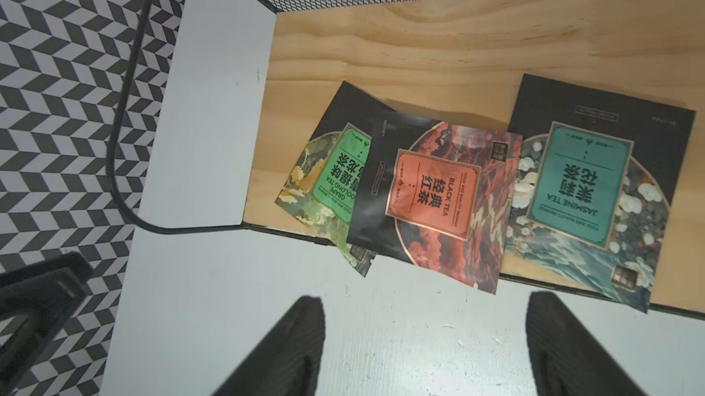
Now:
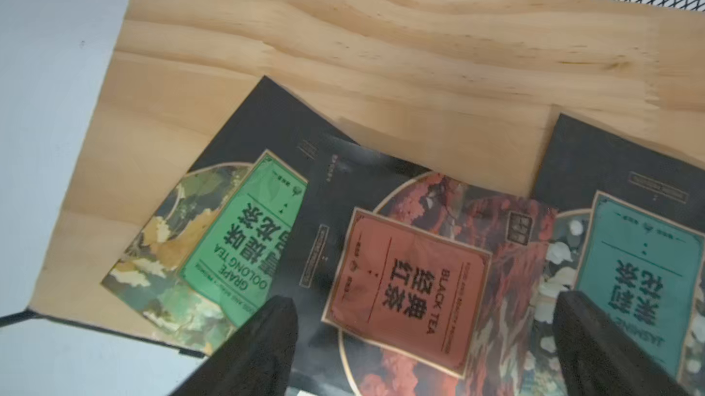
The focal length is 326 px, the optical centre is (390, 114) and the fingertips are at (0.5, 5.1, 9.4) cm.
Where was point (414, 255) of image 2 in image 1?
[433, 172]
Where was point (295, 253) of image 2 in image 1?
[367, 178]
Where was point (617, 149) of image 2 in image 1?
[565, 91]
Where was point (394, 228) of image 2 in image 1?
[421, 157]
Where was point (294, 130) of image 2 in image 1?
[362, 109]
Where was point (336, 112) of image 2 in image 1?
[384, 95]
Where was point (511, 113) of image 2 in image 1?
[494, 79]
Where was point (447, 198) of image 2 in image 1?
[452, 137]
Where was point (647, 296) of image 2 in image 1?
[585, 184]
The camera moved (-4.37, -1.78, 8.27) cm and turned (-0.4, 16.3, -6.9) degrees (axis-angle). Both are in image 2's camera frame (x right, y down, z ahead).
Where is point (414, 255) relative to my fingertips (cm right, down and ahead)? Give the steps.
Match in image 1: (433, 172)
Lens distortion: small
Corrected for the turn = (433, 172) rotated by (0.4, -16.3, 6.9) degrees = (333, 169)
Disparity in y = 169 - 255 = -86 px
Pixels from centre = 169 - 114 = 55 px
Depth = (focal length * move down - pixels from centre * move ahead) / disparity = (326 * (-1.78) - 55 * 8.27) / (-86) = (-580.28 - 454.85) / (-86) = -1035.13 / (-86) = 12.0 cm
Right of the camera: about 0.9 cm
Down from the camera: about 4.9 cm
Offset = (right, down, depth) - fingertips = (0.9, 4.9, 12.0) - (0.5, 5.1, 9.4) = (0.4, -0.2, 2.6) cm
Would closing now pinch that exact spot? no
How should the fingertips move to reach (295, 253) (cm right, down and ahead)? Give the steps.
Match in image 1: (367, 178)
Lens distortion: small
Corrected for the turn = (367, 178) rotated by (0.4, -16.3, 6.9) degrees = (261, 171)
Disparity in y = 171 - 253 = -82 px
Pixels from centre = 171 - 114 = 57 px
Depth = (focal length * move down - pixels from centre * move ahead) / disparity = (326 * (-1.78) - 57 * 8.27) / (-82) = (-580.28 - 471.39) / (-82) = -1051.67 / (-82) = 12.8 cm
Right of the camera: about -3.7 cm
Down from the camera: about 5.1 cm
Offset = (right, down, depth) - fingertips = (-3.7, 5.1, 12.8) - (0.5, 5.1, 9.4) = (-4.2, 0.0, 3.4) cm
Would closing now pinch that exact spot? no
